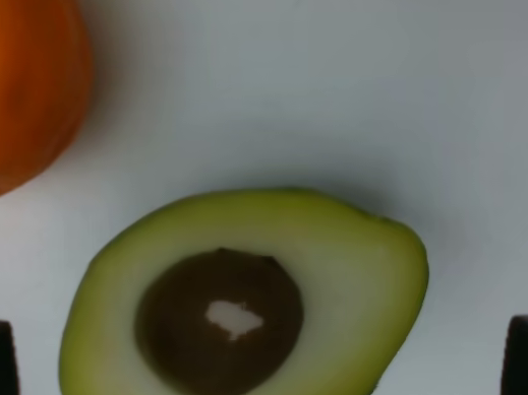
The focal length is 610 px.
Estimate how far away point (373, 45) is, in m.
0.168
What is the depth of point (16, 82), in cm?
12.4
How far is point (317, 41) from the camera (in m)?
0.168
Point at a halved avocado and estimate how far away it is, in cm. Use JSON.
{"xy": [245, 314], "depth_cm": 14.0}
